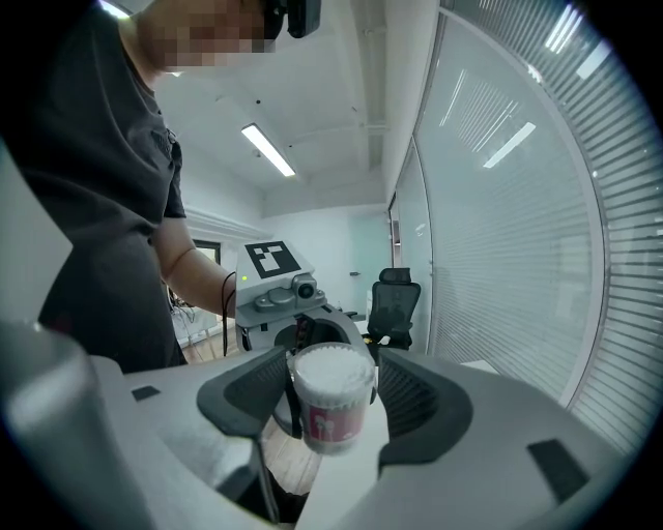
The spot at pixel (x=408, y=324) is at a depth of 105 centimeters.
Out of the spot at pixel (x=275, y=204) and the spot at pixel (x=324, y=141), the one further from the camera is the spot at pixel (x=275, y=204).
Measured from the camera, the spot at pixel (x=261, y=195) is 376 centimeters away.
Looking through the camera, the spot at pixel (x=214, y=340) is about 242 centimeters away.
The range from the camera to the spot at pixel (x=271, y=172) is 308 centimeters.
The actual distance between the spot at pixel (x=214, y=340) and the spot at pixel (x=261, y=195) is close to 362 centimeters.
The camera sees the spot at pixel (x=200, y=339) at a depth of 212 centimeters.
